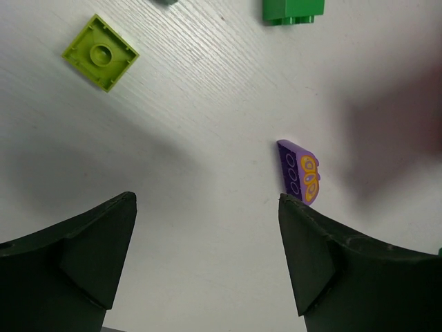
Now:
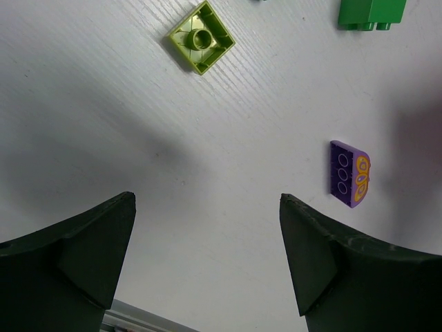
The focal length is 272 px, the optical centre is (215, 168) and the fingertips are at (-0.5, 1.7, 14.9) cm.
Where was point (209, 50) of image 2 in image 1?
[114, 64]
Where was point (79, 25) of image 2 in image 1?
out of view
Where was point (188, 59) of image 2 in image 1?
[91, 76]
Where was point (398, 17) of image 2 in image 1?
[320, 9]
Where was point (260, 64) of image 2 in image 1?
[182, 71]
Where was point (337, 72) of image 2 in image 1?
[272, 70]
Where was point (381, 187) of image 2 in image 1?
[342, 182]
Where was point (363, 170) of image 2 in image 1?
[310, 169]
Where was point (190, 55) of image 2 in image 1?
[92, 72]
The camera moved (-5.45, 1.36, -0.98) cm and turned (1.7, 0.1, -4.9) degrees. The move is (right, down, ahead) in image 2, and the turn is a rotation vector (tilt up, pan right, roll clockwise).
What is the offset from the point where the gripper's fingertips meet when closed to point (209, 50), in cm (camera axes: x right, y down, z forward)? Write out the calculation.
In image 1: (114, 64)
Lens distortion: small
With the camera's turn undone = (114, 64) rotated by (-1.7, -0.1, 4.9) degrees = (123, 65)
Parallax in x = 123 − 209 = -86 px
Pixels from centre = 123 − 215 = -92 px
Depth = (focal length × move right − pixels from centre × move ahead) ÷ parallax = (272 × (-5.45) − (-92) × (-0.98)) ÷ (-86) = (-1482.4 − 90.16) ÷ (-86) = -1572.56 ÷ (-86) = 18.3 cm
Right of the camera = (x − centre x) × depth ÷ focal length = (209 − 215) × 18.3 ÷ 272 = -0.4 cm
Down from the camera = (y − centre y) × depth ÷ focal length = (50 − 168) × 18.3 ÷ 272 = -7.9 cm
From the fingertips = (right, down, depth) − fingertips = (-0.4, -7.9, 18.3) − (-0.5, 1.7, 14.9) = (0.1, -9.6, 3.4) cm
Between the fingers? no
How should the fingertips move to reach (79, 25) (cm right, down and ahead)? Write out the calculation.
In image 1: out of view, so can't triangulate
Depth ≈ 16.7 cm
Right of the camera ≈ -8.5 cm
Down from the camera ≈ -8.9 cm
From the fingertips = (right, down, depth) − fingertips = (-8.5, -8.9, 16.7) − (-0.5, 1.7, 14.9) = (-8.0, -10.6, 1.8) cm
Between the fingers? no
